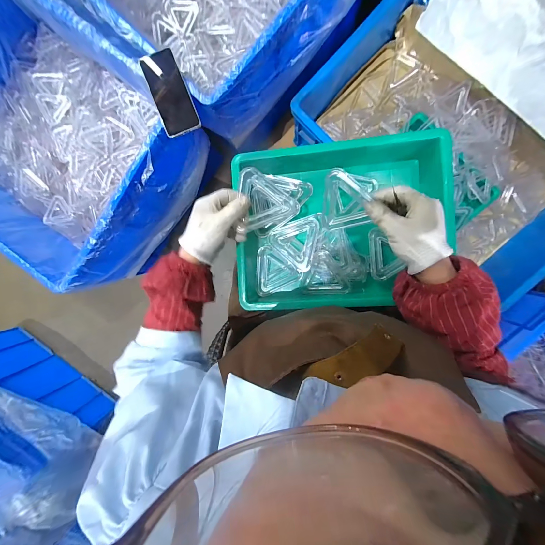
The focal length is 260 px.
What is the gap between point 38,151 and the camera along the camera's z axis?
30.89 inches

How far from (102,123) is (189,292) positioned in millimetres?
702

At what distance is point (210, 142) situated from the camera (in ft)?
2.563

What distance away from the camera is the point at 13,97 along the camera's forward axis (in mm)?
822

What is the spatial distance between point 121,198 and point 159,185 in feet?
0.296

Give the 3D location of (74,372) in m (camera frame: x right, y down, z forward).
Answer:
(-0.832, 0.418, 1.077)

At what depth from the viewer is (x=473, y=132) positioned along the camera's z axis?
74.1 centimetres

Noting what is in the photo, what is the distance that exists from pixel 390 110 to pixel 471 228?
1.580 feet

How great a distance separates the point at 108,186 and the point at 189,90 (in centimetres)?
38.9

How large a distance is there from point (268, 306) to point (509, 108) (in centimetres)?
86.8

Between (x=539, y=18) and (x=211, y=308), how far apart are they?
3.679 feet

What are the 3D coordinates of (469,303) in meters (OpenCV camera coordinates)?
(0.226, 0.035, 0.294)

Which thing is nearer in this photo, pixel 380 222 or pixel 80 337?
pixel 380 222

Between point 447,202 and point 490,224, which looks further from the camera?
point 490,224

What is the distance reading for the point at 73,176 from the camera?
748 mm

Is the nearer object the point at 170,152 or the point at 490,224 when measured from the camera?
the point at 170,152

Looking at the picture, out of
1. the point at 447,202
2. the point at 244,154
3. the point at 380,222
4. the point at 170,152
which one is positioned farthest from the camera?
the point at 170,152

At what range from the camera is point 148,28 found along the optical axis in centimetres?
73.6

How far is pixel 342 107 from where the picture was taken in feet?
2.865

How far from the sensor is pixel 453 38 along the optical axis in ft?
2.251

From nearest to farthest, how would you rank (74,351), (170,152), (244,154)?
(244,154)
(170,152)
(74,351)

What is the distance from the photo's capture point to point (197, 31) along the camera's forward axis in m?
0.725

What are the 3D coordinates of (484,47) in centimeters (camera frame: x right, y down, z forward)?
(54.7, -58.0, 66.2)
